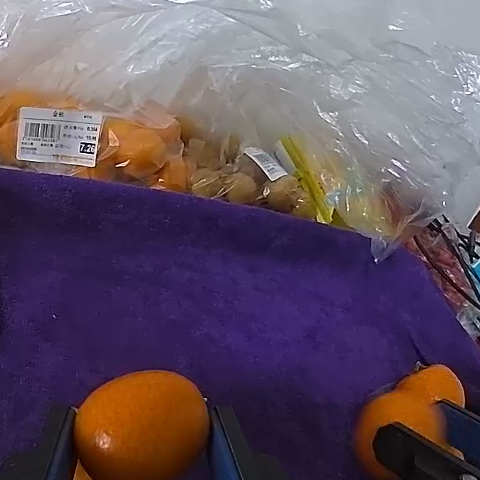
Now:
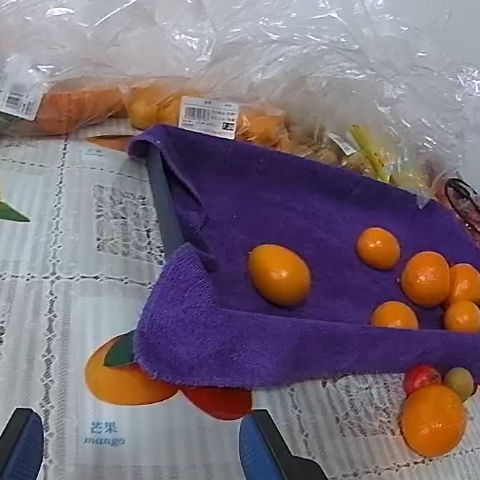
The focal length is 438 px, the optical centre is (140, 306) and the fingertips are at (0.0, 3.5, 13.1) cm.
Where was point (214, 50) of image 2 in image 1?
[22, 35]
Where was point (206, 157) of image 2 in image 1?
[30, 208]
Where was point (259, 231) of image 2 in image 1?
[94, 341]
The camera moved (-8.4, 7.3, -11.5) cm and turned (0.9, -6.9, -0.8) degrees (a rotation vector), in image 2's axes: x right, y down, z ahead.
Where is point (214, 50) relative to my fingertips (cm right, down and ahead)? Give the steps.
Match in image 1: (22, 35)
Lens distortion: too large to triangulate
Depth by eye ~ 27.4 cm
Right of the camera ~ 5.3 cm
Down from the camera ~ -18.5 cm
Offset = (right, down, depth) - fingertips = (5.3, -18.5, 27.4) - (0.0, 3.5, 13.1) = (5.3, -22.0, 14.3) cm
Between the fingers? no
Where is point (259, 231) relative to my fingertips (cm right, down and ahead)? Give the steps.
Match in image 1: (94, 341)
Lens distortion: small
Without the rotation = (94, 341) rotated by (-0.9, 6.9, 0.8) degrees = (146, 347)
Disparity in y = 347 - 231 = 116 px
Pixels from centre = 347 - 306 = 41 px
Depth = (focal length * move down - pixels from centre * move ahead) / disparity = (438 * 7.3 - 41 * (-11.5)) / 116 = (3197.4 - (-471.5)) / 116 = 3668.9 / 116 = 31.6 cm
Right of the camera ~ 8.9 cm
Down from the camera ~ -5.6 cm
Offset = (right, down, depth) - fingertips = (8.9, -5.6, 31.6) - (0.0, 3.5, 13.1) = (8.9, -9.1, 18.5) cm
Between the fingers? no
